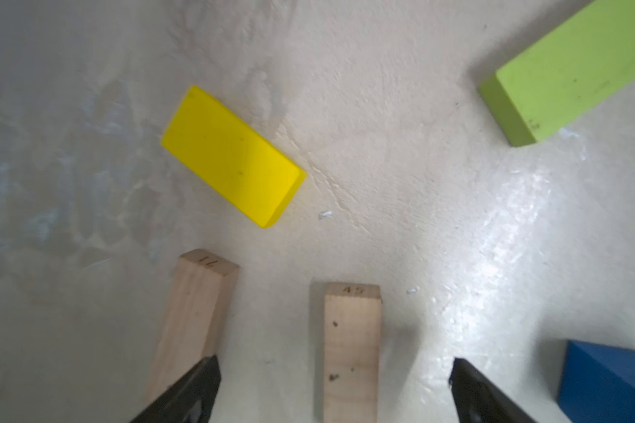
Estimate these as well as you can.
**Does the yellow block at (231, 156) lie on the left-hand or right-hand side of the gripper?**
left

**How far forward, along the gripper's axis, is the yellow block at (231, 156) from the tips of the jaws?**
~4.3 cm

